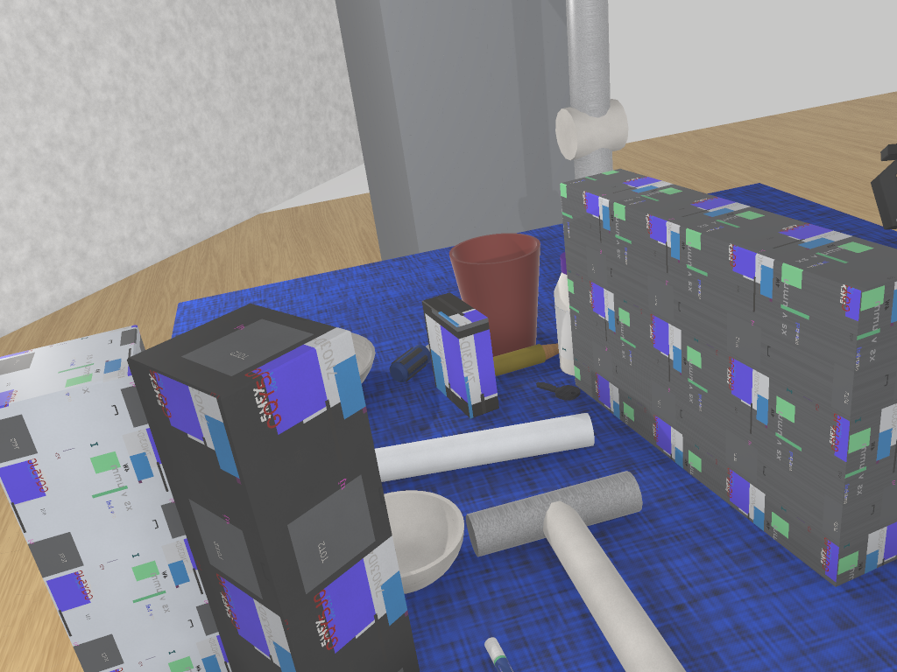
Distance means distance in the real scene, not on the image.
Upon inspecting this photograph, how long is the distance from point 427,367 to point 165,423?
42.1cm

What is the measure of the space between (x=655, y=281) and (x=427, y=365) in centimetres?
28.8

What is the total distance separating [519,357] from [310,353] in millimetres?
406

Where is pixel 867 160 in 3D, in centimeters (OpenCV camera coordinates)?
(220.5, -92.4, 422.5)

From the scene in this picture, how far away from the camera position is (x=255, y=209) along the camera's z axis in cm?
490.2

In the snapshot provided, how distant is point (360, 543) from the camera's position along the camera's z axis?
37.5 cm

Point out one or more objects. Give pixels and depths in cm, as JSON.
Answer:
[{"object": "cup", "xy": [501, 285], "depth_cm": 71.1}, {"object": "hammer", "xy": [583, 558], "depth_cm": 45.6}]

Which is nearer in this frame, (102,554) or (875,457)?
(102,554)

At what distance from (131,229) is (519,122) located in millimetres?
2995

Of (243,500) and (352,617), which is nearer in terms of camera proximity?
(243,500)

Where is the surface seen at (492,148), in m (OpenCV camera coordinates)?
(0.094, -0.399, 1.707)

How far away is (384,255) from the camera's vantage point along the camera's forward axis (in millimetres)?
2468

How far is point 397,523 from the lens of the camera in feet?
1.736

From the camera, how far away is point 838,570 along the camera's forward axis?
1.440ft

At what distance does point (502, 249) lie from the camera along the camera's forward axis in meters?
0.776

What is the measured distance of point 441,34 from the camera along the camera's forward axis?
5.232 feet

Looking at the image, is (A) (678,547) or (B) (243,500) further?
(A) (678,547)

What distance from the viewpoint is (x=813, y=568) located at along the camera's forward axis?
457 mm
